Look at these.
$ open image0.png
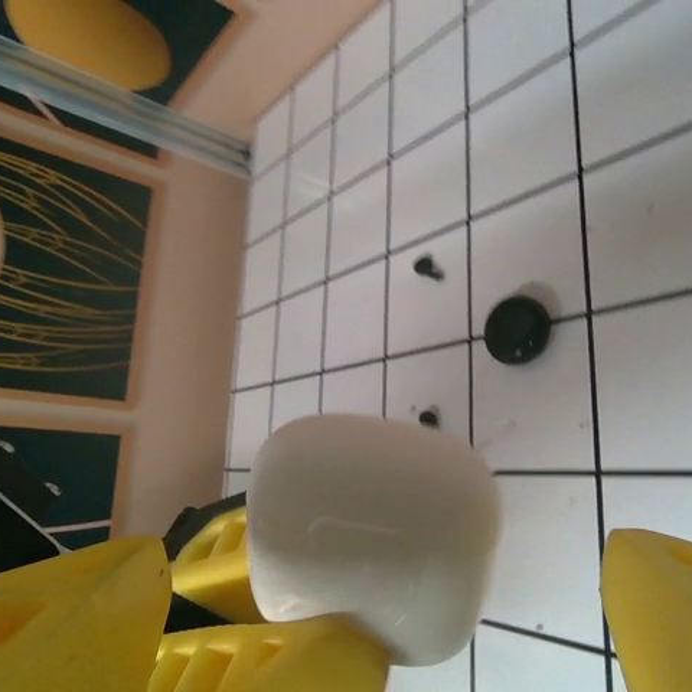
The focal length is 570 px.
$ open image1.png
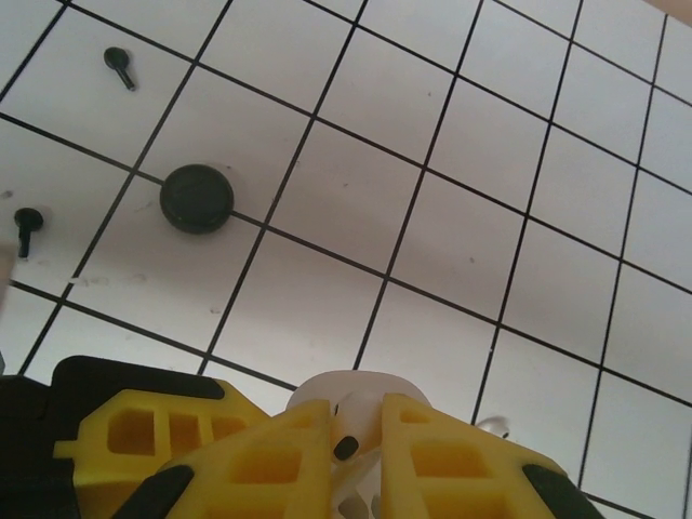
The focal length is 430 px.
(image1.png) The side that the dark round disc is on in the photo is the left.
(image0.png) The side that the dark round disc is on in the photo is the right.
